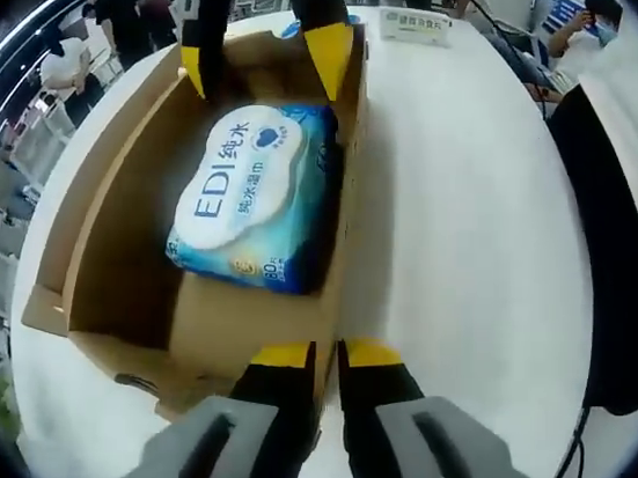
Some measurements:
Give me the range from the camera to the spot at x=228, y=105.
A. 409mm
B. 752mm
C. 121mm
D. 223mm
D. 223mm
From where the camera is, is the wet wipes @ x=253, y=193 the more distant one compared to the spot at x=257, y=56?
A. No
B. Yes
A. No
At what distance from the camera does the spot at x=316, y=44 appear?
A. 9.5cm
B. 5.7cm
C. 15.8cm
A. 9.5cm
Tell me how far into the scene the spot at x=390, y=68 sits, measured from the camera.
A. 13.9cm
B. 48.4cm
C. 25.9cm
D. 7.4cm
C. 25.9cm
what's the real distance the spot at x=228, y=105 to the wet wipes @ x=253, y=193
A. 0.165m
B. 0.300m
A. 0.165m
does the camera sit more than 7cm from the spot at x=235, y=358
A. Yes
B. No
A. Yes
